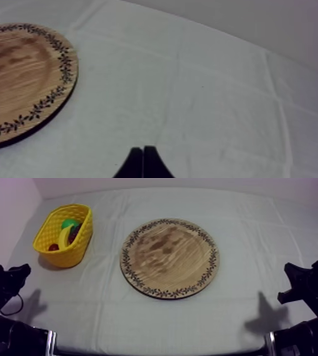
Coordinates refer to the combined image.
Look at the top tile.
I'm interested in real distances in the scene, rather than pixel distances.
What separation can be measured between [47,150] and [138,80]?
19.2 centimetres

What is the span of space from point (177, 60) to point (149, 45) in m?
0.068

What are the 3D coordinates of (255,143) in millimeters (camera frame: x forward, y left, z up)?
(362, -157, -88)

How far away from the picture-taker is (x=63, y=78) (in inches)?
13.73

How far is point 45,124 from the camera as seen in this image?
11.44 inches

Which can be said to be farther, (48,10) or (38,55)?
(48,10)

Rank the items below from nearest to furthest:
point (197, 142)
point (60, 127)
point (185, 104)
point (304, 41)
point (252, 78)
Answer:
point (60, 127)
point (197, 142)
point (185, 104)
point (252, 78)
point (304, 41)

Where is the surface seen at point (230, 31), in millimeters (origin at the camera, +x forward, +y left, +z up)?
(621, -195, 158)

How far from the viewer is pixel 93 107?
1.103 feet

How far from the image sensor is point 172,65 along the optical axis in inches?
17.87

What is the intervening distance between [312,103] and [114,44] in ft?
1.558

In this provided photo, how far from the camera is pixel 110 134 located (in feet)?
1.010

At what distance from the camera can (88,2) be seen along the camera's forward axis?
567 mm

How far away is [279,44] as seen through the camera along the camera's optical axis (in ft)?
2.007

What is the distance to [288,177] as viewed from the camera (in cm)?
32.4

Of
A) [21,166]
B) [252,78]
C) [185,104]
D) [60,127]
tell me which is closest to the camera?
[21,166]

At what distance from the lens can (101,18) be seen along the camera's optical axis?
1.721 feet

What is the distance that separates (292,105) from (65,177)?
45.9 cm

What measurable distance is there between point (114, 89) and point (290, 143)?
1.060ft

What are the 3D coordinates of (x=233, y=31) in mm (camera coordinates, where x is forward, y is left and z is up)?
(620, -203, 157)

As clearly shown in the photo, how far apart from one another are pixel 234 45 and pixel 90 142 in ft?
1.443

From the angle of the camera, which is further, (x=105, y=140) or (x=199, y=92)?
(x=199, y=92)

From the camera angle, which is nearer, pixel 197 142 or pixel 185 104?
pixel 197 142
